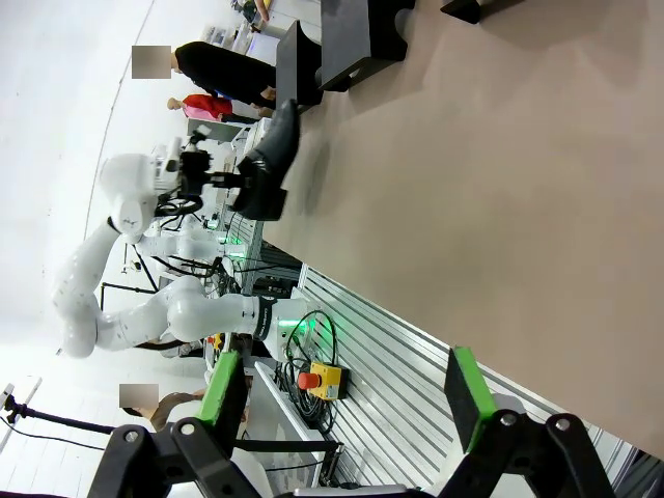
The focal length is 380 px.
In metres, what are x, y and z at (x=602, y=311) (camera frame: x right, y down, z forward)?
(0.196, 0.041, 0.223)

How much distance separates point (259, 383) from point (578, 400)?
3.699 ft

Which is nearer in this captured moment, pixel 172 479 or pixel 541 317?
pixel 172 479

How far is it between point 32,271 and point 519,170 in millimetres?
5678

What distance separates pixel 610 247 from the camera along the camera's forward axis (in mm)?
225

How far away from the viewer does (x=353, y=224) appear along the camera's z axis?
0.62 metres

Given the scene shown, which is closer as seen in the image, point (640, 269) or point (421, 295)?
point (640, 269)

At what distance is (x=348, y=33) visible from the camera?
589mm

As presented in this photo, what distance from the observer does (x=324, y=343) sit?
953mm

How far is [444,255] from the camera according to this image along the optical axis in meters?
0.41

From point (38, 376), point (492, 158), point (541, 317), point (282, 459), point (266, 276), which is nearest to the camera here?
point (541, 317)

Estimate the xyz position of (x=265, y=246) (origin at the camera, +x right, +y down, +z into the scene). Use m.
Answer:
(-0.393, -0.057, 2.156)

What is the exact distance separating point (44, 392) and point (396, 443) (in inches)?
149.54

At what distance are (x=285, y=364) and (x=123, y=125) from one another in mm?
4882

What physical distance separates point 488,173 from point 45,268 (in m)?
5.55

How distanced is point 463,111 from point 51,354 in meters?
4.84

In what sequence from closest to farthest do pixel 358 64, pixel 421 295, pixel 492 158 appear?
pixel 492 158, pixel 421 295, pixel 358 64

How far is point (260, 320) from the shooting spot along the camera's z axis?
1013 millimetres

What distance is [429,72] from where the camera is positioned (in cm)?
48.5

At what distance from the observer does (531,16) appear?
0.31 m

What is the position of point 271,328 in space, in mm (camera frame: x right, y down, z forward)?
(-171, 200, 1021)

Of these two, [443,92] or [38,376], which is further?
[38,376]

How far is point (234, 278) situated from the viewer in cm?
219.6
